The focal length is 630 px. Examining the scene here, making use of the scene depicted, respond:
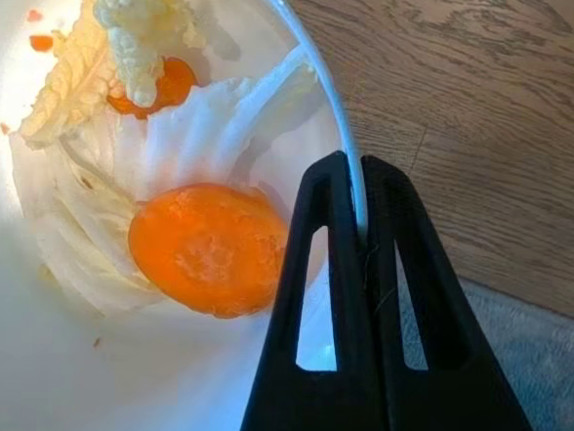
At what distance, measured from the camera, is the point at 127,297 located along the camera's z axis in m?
0.171

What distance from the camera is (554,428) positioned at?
0.701 metres

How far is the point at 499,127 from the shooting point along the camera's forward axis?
1.969 feet

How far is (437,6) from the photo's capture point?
57.1cm

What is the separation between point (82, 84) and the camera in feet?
0.523

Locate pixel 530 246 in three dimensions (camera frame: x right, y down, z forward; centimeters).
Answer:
(25.0, 3.2, 63.7)

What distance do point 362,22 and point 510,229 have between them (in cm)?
25.5

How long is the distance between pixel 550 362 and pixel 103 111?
2.124ft

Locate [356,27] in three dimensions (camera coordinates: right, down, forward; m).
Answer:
(0.066, -0.179, 0.590)

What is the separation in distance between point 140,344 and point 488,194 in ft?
1.711

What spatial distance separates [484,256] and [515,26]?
0.232m

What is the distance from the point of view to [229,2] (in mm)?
149

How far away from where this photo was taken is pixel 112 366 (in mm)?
161

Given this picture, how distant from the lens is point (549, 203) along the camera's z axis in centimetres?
61.9

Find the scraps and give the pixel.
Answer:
(167, 175)
